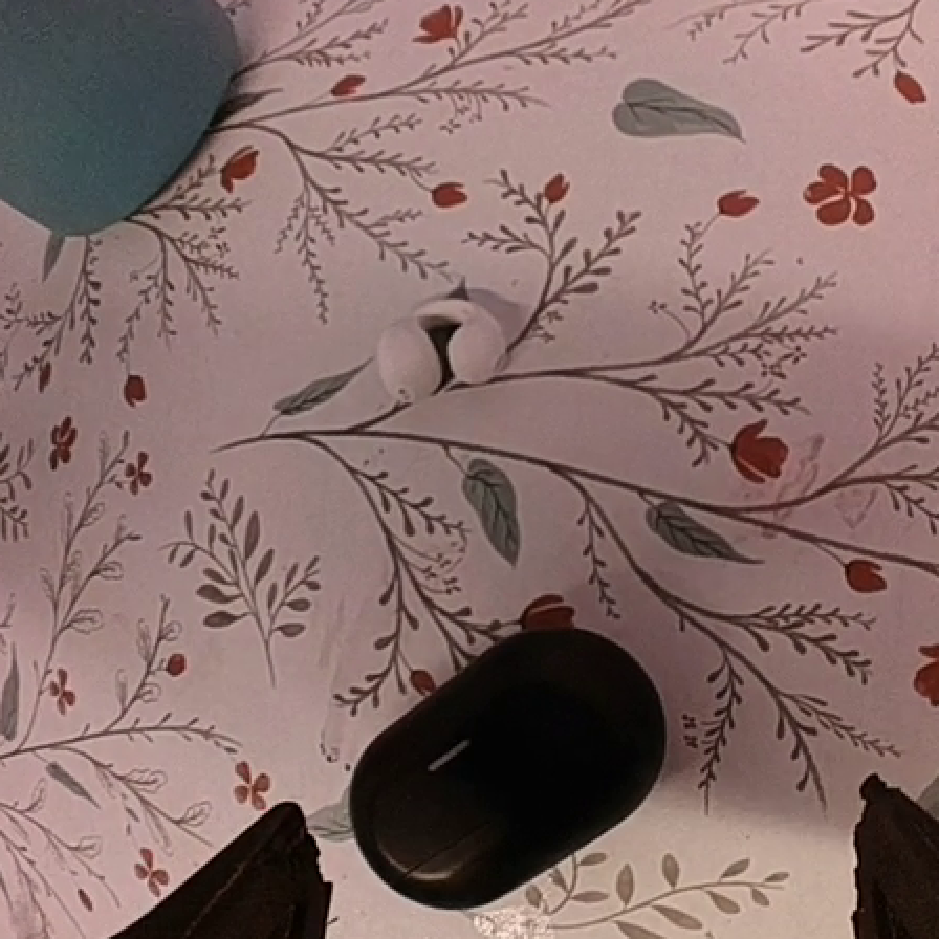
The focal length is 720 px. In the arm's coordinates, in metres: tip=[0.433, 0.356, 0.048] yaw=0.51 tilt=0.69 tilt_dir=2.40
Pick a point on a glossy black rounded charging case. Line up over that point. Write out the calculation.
Glossy black rounded charging case: pixel (535, 751)
Where the gripper would land: (616, 807)
Offset right in the picture ≈ -0.012 m
Offset up in the picture ≈ 0.010 m
Picture right, in the arm's axes = (cos(yaw), sin(yaw)) = (cos(0.51), sin(0.51)) = (0.873, 0.488)
Picture up, in the arm's axes = (-sin(yaw), cos(yaw)) = (-0.488, 0.873)
Move = offset right × picture right + offset up × picture up = -0.012 × (0.873, 0.488) + 0.010 × (-0.488, 0.873) = (-0.015, 0.003) m
Goal = tip + move = (0.433, 0.356) + (-0.015, 0.003) = (0.418, 0.359) m
Length of the move = √((-0.015)² + 0.003²) = 0.015 m
Lined up to begin with (within 0.02 m)? 0.015 < 0.02, so yes
